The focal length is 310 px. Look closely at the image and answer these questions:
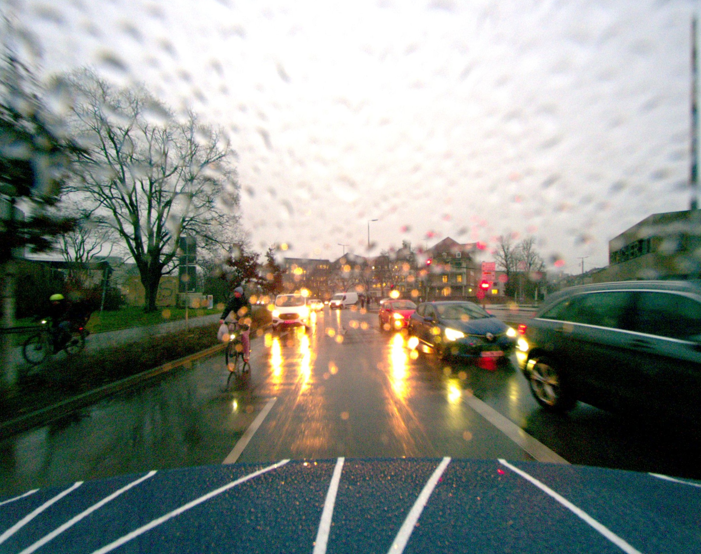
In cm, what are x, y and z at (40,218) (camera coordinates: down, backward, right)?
(-91, -490, -490)

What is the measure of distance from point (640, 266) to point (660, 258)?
3.22m

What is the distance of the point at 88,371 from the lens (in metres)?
6.29

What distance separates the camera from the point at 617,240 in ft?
111

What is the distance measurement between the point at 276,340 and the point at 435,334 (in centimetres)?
1031

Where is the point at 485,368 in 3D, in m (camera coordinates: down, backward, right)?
(1.99, -6.76, 2.91)

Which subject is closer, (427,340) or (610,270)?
(427,340)

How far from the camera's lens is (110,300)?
3277cm

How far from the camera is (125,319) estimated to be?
20493 millimetres

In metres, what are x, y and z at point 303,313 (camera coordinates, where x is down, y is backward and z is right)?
(1.98, -16.49, -2.55)

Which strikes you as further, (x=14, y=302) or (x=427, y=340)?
(x=14, y=302)

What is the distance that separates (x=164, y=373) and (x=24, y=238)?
375 centimetres

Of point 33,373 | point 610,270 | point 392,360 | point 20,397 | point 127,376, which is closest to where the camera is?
point 20,397

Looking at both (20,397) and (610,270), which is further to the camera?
(610,270)

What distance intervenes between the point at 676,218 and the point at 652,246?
2.25 metres

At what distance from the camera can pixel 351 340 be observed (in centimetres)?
1220

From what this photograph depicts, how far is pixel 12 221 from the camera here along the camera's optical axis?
4.90 metres

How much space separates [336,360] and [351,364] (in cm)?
85

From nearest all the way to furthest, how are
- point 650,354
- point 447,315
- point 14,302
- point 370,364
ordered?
point 650,354 → point 370,364 → point 447,315 → point 14,302

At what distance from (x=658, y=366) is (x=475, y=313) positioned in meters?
5.78

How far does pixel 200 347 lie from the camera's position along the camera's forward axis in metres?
9.90

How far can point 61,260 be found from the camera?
499cm

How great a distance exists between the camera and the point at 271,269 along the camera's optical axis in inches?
1072
